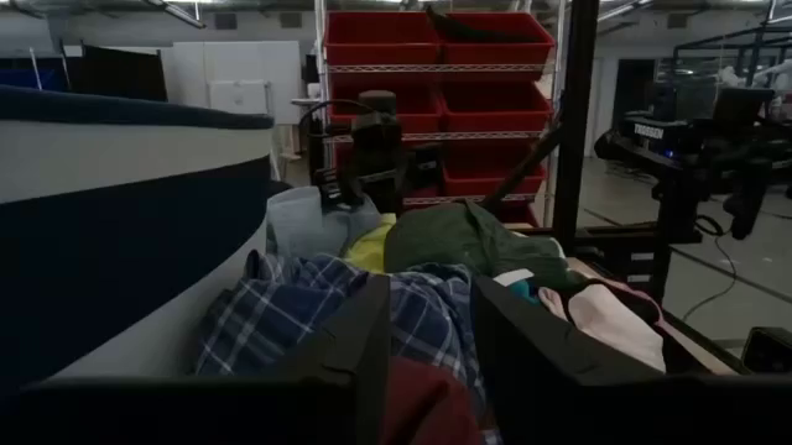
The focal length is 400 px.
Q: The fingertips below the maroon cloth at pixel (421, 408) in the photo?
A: no
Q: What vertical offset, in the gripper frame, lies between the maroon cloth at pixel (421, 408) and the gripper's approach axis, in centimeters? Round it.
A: down by 9 cm
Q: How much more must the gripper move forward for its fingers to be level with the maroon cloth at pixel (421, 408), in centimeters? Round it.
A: approx. 5 cm
